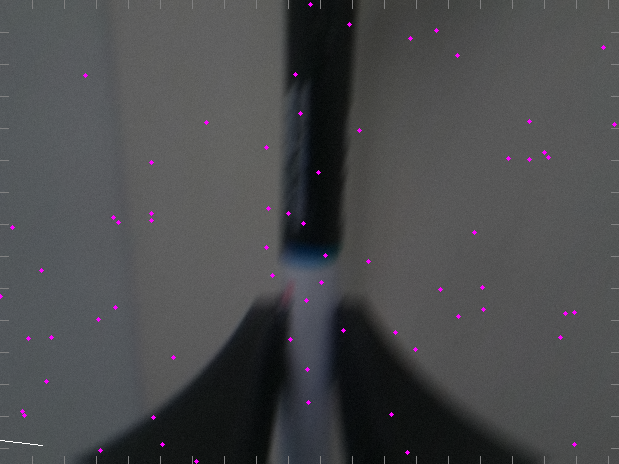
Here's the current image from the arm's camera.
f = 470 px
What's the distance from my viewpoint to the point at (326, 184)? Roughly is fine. ~10 cm
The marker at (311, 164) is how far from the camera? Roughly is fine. ~10 cm
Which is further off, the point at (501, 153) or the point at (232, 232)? the point at (232, 232)
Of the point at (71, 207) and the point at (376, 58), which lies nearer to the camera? the point at (376, 58)
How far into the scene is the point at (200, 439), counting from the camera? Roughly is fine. ~6 cm
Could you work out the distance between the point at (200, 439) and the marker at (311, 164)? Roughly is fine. ~6 cm
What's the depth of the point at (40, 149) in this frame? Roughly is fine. ~24 cm
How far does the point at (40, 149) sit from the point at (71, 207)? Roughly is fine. ~4 cm
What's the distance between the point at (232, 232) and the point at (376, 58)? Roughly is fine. ~11 cm
